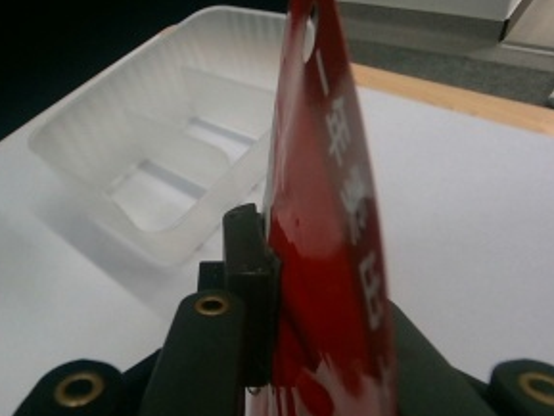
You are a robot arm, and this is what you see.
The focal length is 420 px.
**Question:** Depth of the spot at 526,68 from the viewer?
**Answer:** The camera is 148.2cm from the spot at 526,68.

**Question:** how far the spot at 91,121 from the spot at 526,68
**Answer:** 154.3cm or so.

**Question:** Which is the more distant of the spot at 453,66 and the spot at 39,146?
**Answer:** The spot at 453,66 is further away.

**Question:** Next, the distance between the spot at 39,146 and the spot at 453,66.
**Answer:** I get 152.8cm.

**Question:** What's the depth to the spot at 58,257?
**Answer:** Somewhere near 34.1cm.

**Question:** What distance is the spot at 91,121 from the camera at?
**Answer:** I'd estimate 35.0cm.

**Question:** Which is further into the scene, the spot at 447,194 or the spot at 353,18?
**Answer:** The spot at 353,18 lies farther out.

